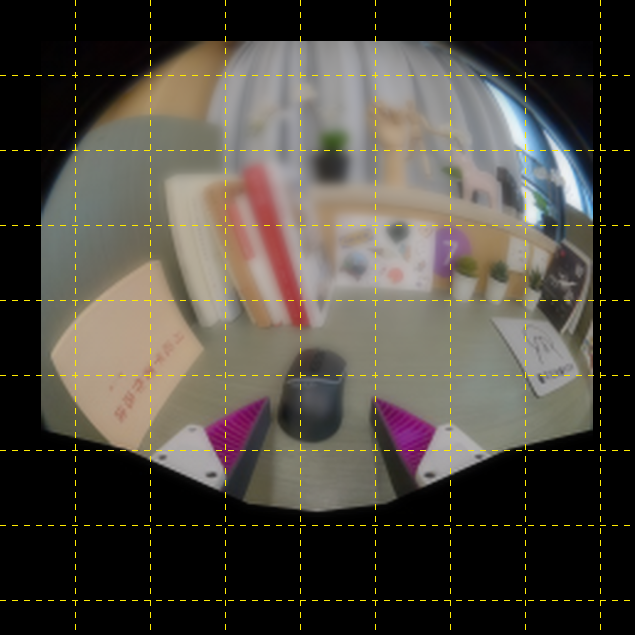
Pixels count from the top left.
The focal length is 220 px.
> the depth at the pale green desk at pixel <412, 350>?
0.270 m
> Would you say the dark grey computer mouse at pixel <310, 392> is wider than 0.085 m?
Nope
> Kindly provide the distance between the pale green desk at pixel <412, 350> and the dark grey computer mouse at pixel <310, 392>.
0.161 m
